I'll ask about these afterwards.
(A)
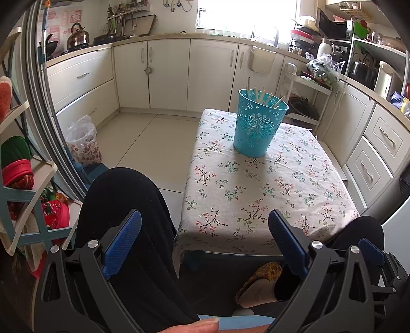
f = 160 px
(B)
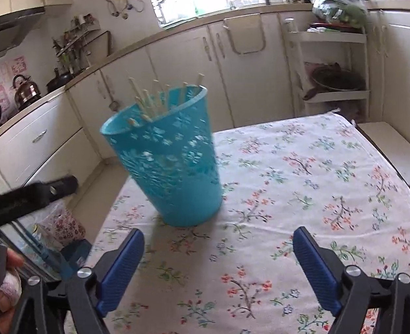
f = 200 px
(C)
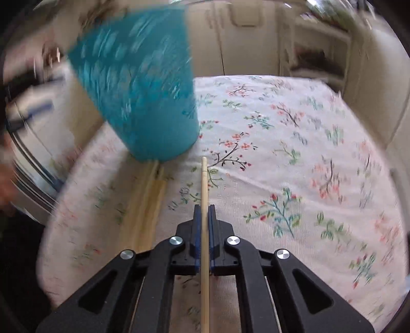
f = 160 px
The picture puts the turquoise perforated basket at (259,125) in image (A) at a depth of 353 mm.
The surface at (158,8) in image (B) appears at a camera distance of 1250 mm.
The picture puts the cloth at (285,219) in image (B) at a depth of 229 mm.
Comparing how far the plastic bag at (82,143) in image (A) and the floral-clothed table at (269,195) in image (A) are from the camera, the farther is the plastic bag.
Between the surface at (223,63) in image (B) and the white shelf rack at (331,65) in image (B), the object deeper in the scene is the surface at (223,63) in image (B).
